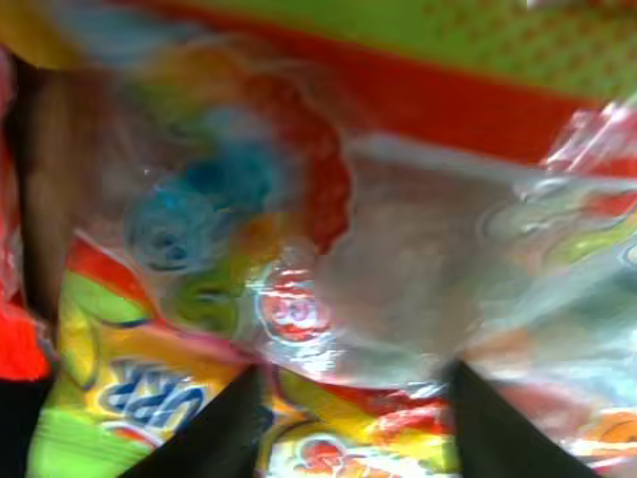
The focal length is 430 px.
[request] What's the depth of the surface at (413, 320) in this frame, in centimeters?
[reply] Roughly 8cm from the viewpoint.
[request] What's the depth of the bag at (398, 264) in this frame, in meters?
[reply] Approximately 0.07m.
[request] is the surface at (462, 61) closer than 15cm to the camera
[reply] yep
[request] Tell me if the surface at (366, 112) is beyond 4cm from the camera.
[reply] yep
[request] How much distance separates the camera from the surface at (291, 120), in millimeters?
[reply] It's about 66mm away.
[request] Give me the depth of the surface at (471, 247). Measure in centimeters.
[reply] I'd say 7cm.
